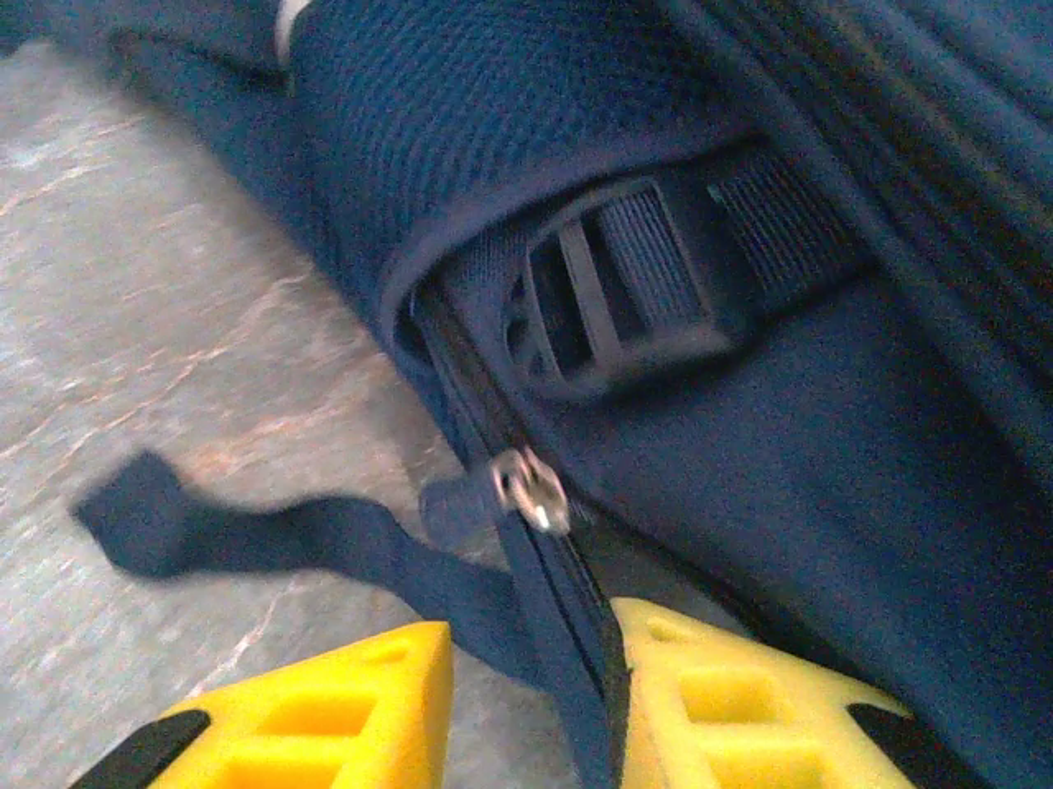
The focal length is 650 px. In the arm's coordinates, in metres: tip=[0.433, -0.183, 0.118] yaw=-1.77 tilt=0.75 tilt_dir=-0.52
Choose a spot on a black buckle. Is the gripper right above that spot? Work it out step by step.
Black buckle: at (617, 296)
Where the gripper would land: (436, 600)
Error right in the picture ≈ 0.013 m
Error up in the picture ≈ 0.051 m
Picture right, in the arm's axes = (cos(yaw), sin(yaw)) = (cos(-1.77), sin(-1.77)) = (-0.198, -0.980)
Picture up, in the arm's axes = (-sin(yaw), cos(yaw)) = (0.980, -0.198)
Move = error right * picture right + error up * picture up = 0.013 * (-0.198, -0.980) + 0.051 * (0.980, -0.198) = (0.047, -0.023) m
Target = tip + move = (0.433, -0.183) + (0.047, -0.023) = (0.480, -0.206) m
Length of the move = sqrt(0.047^2 + (-0.023)^2) = 0.052 m
Lined up (within 0.02 m)? 0.052 >= 0.02, so no
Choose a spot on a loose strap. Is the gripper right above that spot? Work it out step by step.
Loose strap: at (247, 535)
Where the gripper would land: (436, 600)
Error right in the picture ≈ -0.053 m
Error up in the picture ≈ 0.019 m
Picture right, in the arm's axes = (cos(yaw), sin(yaw)) = (cos(-1.77), sin(-1.77)) = (-0.198, -0.980)
Picture up, in the arm's axes = (-sin(yaw), cos(yaw)) = (0.980, -0.198)
Move = error right * picture right + error up * picture up = -0.053 * (-0.198, -0.980) + 0.019 * (0.980, -0.198) = (0.029, 0.048) m
Target = tip + move = (0.433, -0.183) + (0.029, 0.048) = (0.462, -0.135) m
Length of the move = sqrt(0.029^2 + 0.048^2) = 0.056 m
Lined up (within 0.02 m)? 0.056 >= 0.02, so no
